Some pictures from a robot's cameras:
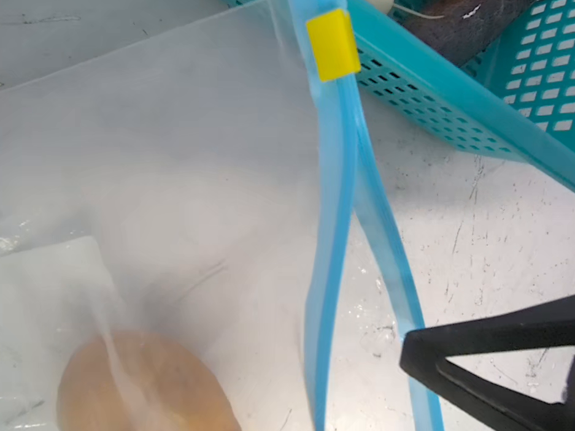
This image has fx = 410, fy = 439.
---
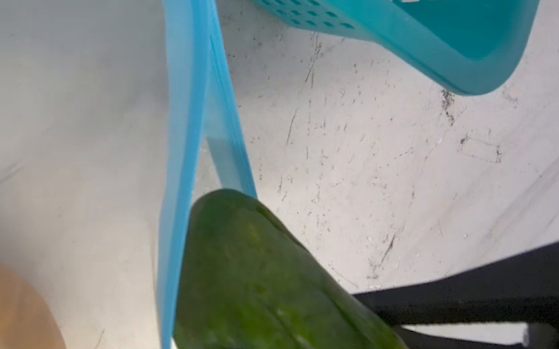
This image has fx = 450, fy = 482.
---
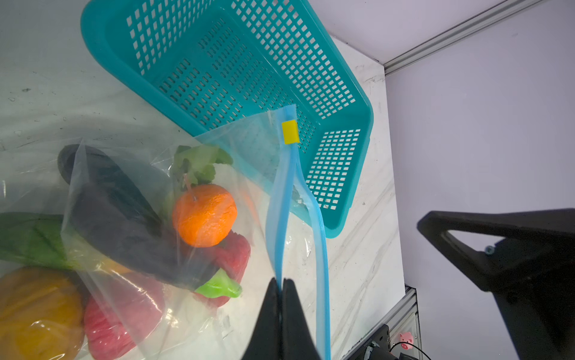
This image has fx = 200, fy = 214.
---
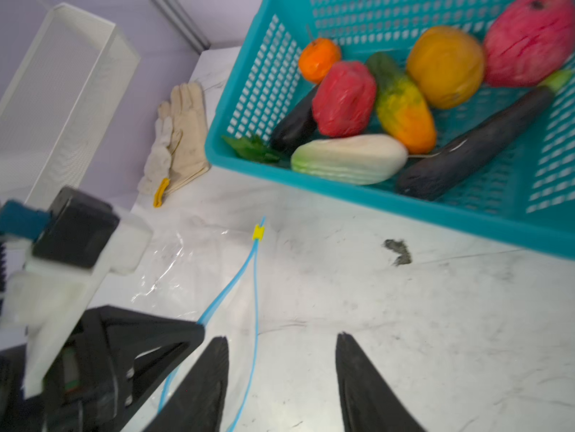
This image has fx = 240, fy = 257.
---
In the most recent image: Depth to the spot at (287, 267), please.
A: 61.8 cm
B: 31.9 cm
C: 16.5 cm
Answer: B: 31.9 cm
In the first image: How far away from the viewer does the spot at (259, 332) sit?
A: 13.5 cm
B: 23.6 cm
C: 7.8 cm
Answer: B: 23.6 cm
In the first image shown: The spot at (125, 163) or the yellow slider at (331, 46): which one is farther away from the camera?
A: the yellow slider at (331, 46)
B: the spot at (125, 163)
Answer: B: the spot at (125, 163)
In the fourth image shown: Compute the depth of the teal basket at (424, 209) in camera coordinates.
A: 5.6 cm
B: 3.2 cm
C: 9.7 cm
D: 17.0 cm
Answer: D: 17.0 cm
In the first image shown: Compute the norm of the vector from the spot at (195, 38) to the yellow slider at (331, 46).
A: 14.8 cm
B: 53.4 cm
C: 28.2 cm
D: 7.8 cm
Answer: A: 14.8 cm
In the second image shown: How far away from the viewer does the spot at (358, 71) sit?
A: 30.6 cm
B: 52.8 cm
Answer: A: 30.6 cm
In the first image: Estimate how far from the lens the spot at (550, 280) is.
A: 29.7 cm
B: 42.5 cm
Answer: A: 29.7 cm
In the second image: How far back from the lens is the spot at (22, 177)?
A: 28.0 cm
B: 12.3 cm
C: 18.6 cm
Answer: C: 18.6 cm
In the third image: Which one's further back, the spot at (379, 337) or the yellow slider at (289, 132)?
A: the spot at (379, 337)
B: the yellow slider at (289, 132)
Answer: A: the spot at (379, 337)
